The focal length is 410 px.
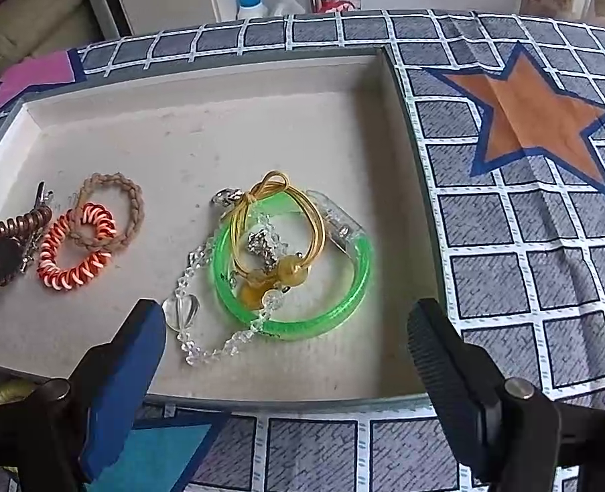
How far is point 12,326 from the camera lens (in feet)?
0.649

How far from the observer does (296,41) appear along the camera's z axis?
0.312m

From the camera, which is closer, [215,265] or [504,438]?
[504,438]

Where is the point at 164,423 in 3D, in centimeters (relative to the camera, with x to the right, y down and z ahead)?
(-6.2, 8.3, 17.1)

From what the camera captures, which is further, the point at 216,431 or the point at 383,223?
the point at 383,223

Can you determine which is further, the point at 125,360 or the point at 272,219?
the point at 272,219

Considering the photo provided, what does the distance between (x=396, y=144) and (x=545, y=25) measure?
0.243 metres

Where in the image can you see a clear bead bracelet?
(205, 318)

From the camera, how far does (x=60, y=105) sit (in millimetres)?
274

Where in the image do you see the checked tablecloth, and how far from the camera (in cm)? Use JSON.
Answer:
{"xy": [597, 279], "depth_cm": 18.0}

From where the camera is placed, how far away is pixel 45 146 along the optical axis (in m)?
0.279

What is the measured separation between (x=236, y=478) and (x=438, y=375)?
11.2 cm

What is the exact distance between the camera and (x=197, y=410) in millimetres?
173

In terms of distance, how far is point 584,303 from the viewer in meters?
0.175

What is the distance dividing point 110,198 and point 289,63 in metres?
0.146

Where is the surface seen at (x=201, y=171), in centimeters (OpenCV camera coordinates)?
(-6.2, -4.5, 24.3)

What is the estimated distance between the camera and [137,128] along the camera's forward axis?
10.73 inches

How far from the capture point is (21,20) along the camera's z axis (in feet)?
2.125

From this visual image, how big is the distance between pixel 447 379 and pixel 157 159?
0.227 m

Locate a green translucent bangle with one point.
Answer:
[364, 277]
